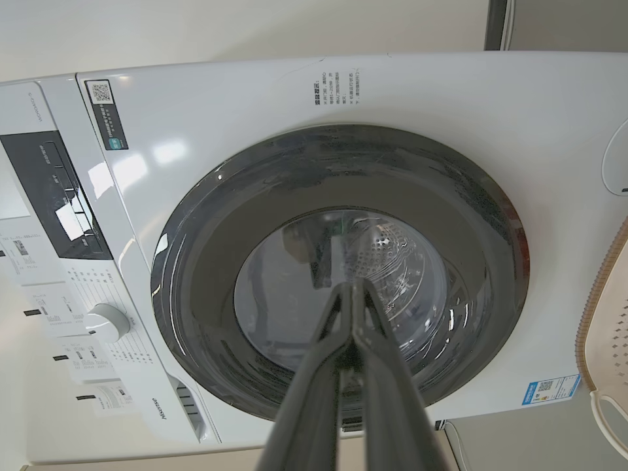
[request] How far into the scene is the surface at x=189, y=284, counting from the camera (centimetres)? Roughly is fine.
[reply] 43
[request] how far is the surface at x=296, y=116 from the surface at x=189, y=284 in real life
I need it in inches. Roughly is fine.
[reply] 10
